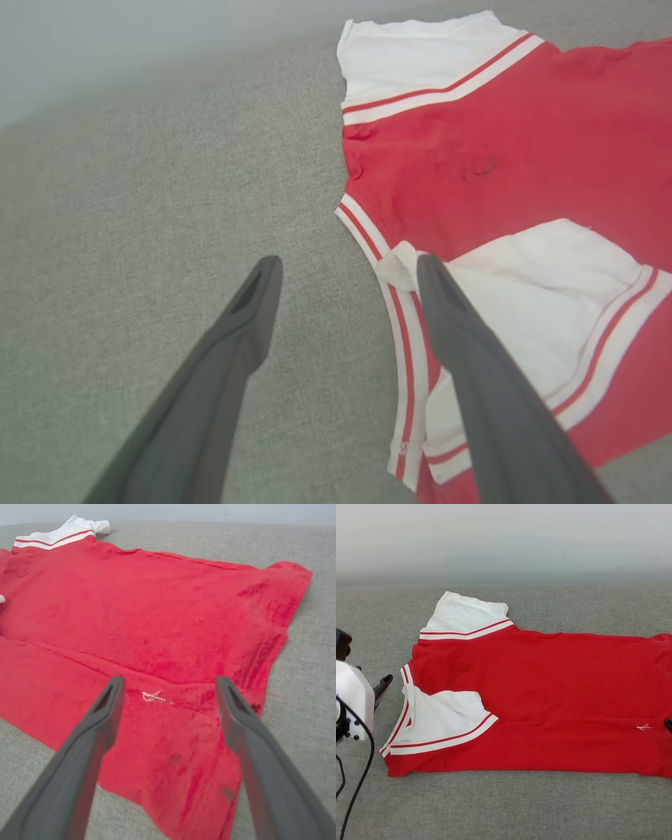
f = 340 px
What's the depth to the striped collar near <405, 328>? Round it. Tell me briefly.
Looking through the camera, the striped collar near <405, 328> is about 19 centimeters away.
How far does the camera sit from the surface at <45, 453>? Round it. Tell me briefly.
The surface at <45, 453> is at a depth of 20 centimeters.
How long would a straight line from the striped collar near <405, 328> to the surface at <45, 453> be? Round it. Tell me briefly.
The 3D distance between the striped collar near <405, 328> and the surface at <45, 453> comes to 22 centimeters.
